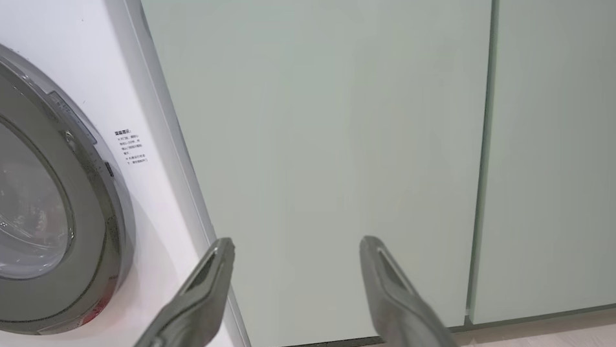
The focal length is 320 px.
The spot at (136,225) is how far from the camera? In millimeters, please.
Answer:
About 481 mm
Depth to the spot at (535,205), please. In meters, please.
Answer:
About 0.509 m
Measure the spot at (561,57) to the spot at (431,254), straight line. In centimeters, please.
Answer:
About 32.6 cm
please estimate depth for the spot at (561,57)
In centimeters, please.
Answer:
About 44.2 cm
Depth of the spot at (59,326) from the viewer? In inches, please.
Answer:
About 19.3 in
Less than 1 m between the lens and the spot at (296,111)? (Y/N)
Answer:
Y
